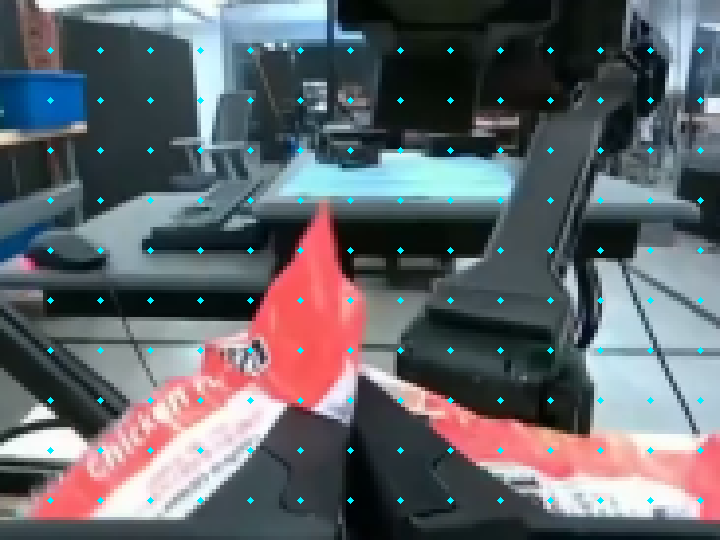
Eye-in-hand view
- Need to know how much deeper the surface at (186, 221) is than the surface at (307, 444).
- Just about 74.4 cm.
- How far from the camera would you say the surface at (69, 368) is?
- About 29.7 cm.
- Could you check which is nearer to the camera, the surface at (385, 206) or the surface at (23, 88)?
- The surface at (385, 206) is nearer the lens.
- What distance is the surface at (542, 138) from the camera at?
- Estimated at 34.6 cm.
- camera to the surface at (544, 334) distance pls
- The camera is 27.1 cm from the surface at (544, 334).
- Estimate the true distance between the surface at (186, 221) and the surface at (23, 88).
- approx 137.8 cm
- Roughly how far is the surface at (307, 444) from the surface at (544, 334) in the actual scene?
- That's roughly 21.3 cm.
